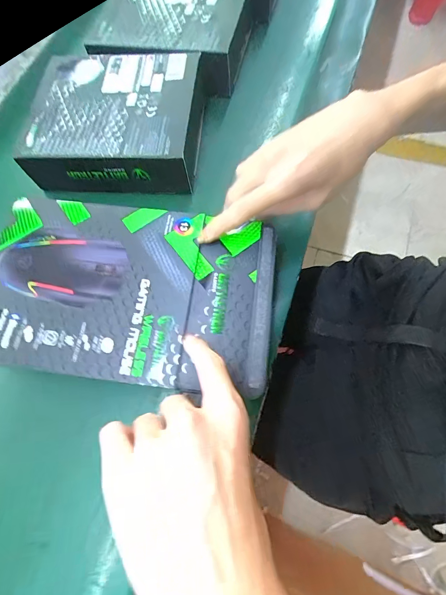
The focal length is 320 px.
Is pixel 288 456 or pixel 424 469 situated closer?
pixel 424 469

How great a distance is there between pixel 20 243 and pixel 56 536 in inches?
9.74

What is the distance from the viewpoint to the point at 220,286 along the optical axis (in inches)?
10.68

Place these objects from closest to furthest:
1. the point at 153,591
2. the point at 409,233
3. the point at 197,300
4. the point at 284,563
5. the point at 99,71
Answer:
the point at 153,591
the point at 197,300
the point at 99,71
the point at 284,563
the point at 409,233

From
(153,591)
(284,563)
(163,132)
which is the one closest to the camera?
(153,591)

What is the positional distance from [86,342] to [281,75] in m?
0.576

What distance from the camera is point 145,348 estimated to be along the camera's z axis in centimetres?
25.2

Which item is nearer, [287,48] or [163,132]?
[163,132]

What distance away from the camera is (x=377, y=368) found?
1.330ft

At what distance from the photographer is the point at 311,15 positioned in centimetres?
62.7

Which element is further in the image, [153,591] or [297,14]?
[297,14]

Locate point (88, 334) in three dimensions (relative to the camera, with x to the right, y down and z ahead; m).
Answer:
(-0.108, 0.029, 0.256)

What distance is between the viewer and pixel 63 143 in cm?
33.3

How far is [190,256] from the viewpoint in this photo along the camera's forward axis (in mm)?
282

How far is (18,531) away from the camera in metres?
0.258

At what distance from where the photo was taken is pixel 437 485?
34.6 centimetres

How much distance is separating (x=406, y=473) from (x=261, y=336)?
0.271m

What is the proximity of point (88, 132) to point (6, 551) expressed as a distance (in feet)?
1.273

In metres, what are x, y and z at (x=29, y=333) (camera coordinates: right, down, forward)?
(-0.155, 0.029, 0.255)

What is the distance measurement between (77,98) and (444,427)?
1.749ft

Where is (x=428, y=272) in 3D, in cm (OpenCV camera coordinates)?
(28.0, -3.4, 43.3)

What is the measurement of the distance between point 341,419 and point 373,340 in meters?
0.115

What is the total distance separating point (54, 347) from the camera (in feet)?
0.826
